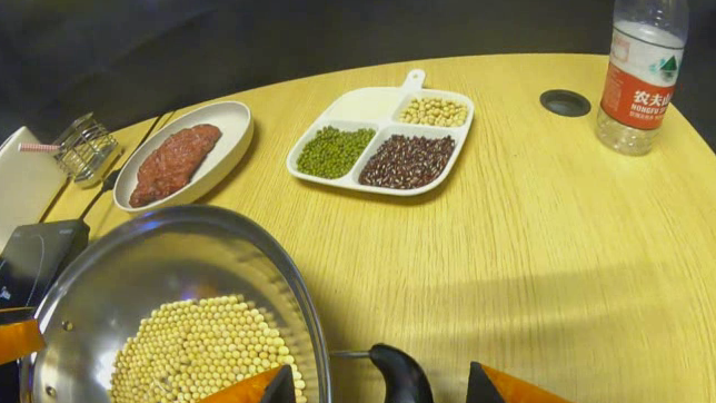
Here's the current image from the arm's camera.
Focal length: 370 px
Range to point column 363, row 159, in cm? The depth of point column 363, row 159 is 31.1 cm.
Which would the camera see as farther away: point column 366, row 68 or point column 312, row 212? Between point column 366, row 68 and point column 312, row 212, the more distant from the lens is point column 366, row 68.
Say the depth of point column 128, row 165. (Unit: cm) The depth at point column 128, row 165 is 42.7 cm.
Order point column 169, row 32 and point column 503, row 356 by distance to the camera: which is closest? Depth-wise, of point column 169, row 32 and point column 503, row 356, the nearer is point column 503, row 356.
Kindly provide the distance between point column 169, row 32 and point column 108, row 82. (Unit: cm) The distance from point column 169, row 32 to point column 108, row 82 is 20.8 cm.
